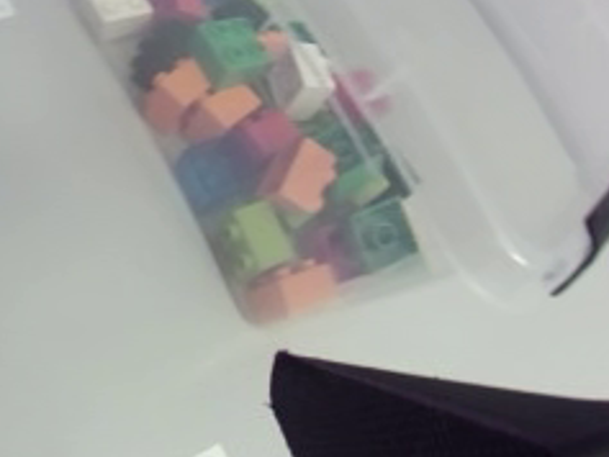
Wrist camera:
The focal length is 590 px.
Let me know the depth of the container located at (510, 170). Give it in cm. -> 31.5 cm
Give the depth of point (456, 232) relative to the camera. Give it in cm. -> 15.0 cm
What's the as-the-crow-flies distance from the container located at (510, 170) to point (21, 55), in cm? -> 28.1 cm
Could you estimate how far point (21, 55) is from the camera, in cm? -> 28.9 cm
